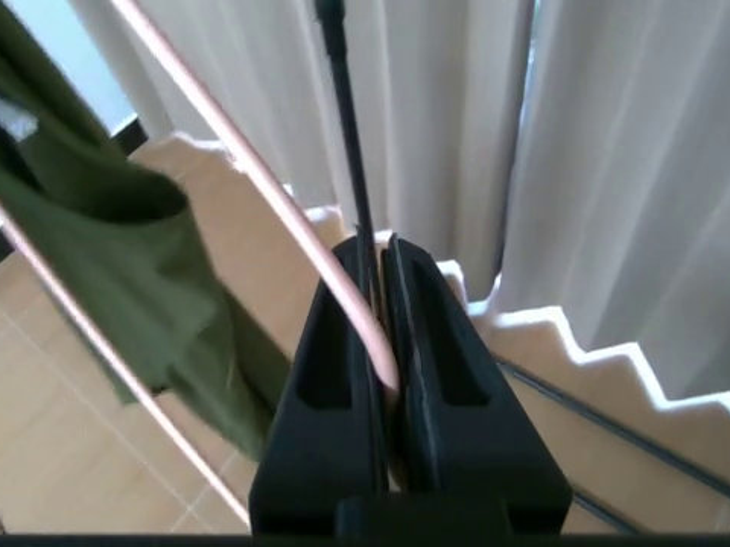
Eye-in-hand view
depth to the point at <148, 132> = 1.751 meters
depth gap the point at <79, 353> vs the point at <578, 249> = 0.363 meters
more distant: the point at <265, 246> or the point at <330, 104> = the point at <265, 246>
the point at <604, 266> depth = 0.885 meters
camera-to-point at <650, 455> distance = 0.995 meters
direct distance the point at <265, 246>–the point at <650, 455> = 1.063 meters
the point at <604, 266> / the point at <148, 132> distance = 1.566 meters
